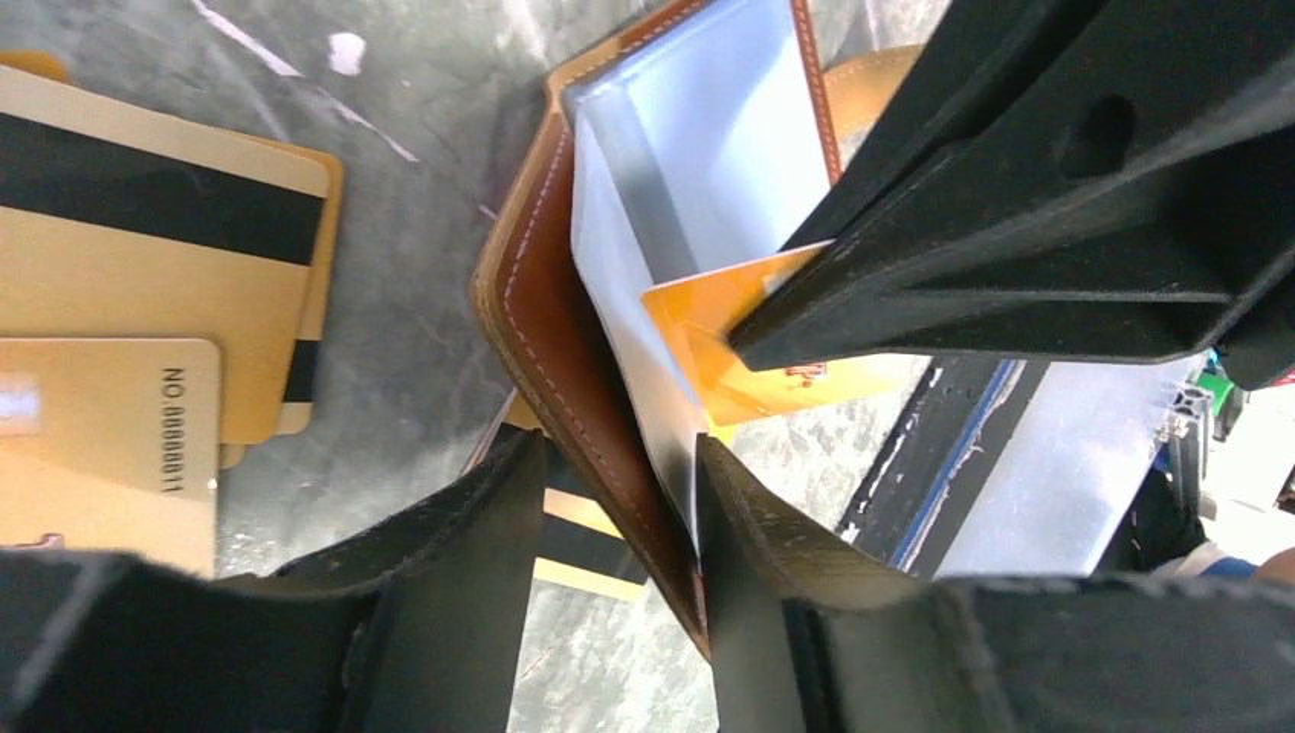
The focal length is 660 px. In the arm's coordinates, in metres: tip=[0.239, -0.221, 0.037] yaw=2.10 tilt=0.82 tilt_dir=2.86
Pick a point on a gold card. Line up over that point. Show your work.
Gold card: pixel (110, 400)
Spot straight below the gripper: (552, 405)
Gap right in the picture ≈ -0.087 m
Gap up in the picture ≈ 0.026 m
Picture right, in the arm's axes = (cos(yaw), sin(yaw)) = (cos(2.10), sin(2.10)) = (-0.505, 0.863)
Picture up, in the arm's axes = (-sin(yaw), cos(yaw)) = (-0.863, -0.505)
Move = gap right * picture right + gap up * picture up = -0.087 * (-0.505, 0.863) + 0.026 * (-0.863, -0.505) = (0.021, -0.088) m
Target = tip + move = (0.239, -0.221) + (0.021, -0.088) = (0.260, -0.309) m
Distance to move = sqrt(0.021^2 + (-0.088)^2) = 0.090 m
Lined up already (within 0.02 m)? 0.090 >= 0.02, so no
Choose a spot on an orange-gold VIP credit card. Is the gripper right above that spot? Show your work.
Orange-gold VIP credit card: pixel (698, 306)
Spot straight below the gripper: (552, 405)
Gap right in the picture ≈ 0.005 m
Gap up in the picture ≈ 0.036 m
Picture right, in the arm's axes = (cos(yaw), sin(yaw)) = (cos(2.10), sin(2.10)) = (-0.505, 0.863)
Picture up, in the arm's axes = (-sin(yaw), cos(yaw)) = (-0.863, -0.505)
Move = gap right * picture right + gap up * picture up = 0.005 * (-0.505, 0.863) + 0.036 * (-0.863, -0.505) = (-0.034, -0.014) m
Target = tip + move = (0.239, -0.221) + (-0.034, -0.014) = (0.205, -0.235) m
Distance to move = sqrt((-0.034)^2 + (-0.014)^2) = 0.037 m
Lined up (within 0.02 m)? 0.037 >= 0.02, so no
